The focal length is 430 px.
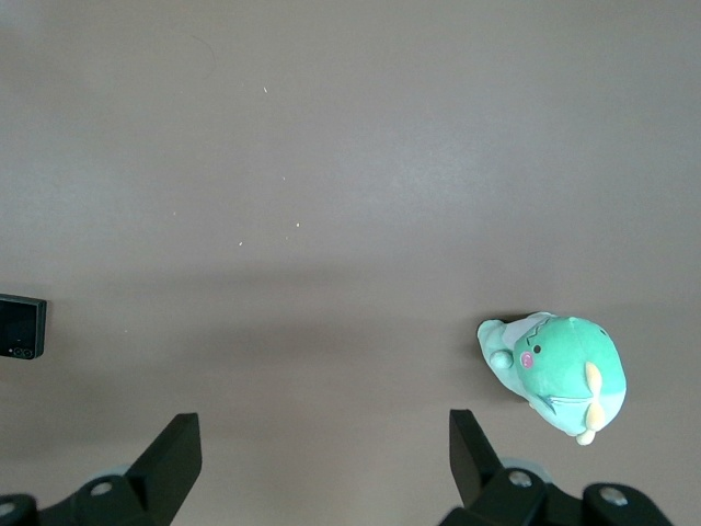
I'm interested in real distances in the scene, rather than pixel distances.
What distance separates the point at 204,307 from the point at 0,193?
0.314 meters

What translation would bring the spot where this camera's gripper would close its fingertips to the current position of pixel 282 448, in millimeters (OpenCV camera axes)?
(-90, 202, 436)

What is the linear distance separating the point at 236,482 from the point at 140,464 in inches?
22.36

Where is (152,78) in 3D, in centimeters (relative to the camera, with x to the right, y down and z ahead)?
(-26.0, -24.2, 54.5)

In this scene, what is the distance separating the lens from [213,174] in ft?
1.830

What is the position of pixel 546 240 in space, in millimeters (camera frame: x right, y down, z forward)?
(253, -32, 555)

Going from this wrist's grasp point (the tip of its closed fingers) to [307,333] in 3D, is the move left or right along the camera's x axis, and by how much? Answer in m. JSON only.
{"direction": "left", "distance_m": 0.052}

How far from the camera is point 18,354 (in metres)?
0.582

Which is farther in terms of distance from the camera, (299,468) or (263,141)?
(299,468)

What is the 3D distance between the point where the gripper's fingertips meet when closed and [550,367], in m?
0.324

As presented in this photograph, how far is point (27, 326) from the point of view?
0.576 m

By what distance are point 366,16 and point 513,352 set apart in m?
0.442

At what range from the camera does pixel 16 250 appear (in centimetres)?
57.7

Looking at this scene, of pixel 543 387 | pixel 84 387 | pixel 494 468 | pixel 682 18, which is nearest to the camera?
pixel 494 468

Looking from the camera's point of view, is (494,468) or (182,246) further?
(182,246)

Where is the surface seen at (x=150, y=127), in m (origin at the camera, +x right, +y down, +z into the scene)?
(-0.266, -0.180, 0.553)

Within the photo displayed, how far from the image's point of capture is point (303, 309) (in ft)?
1.888

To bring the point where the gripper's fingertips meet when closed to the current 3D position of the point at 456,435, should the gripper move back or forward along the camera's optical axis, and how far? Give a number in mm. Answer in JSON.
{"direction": "back", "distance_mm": 21}

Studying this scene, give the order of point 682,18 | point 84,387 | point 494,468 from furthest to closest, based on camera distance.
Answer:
1. point 84,387
2. point 682,18
3. point 494,468

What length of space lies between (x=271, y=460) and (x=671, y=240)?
621 millimetres

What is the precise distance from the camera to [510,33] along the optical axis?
526mm

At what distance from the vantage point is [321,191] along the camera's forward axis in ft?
1.824

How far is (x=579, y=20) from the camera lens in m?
0.522

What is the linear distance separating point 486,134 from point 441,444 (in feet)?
1.394

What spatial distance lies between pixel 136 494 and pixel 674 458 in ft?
2.377

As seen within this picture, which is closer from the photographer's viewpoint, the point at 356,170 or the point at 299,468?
the point at 356,170

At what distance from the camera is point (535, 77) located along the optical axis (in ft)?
1.743
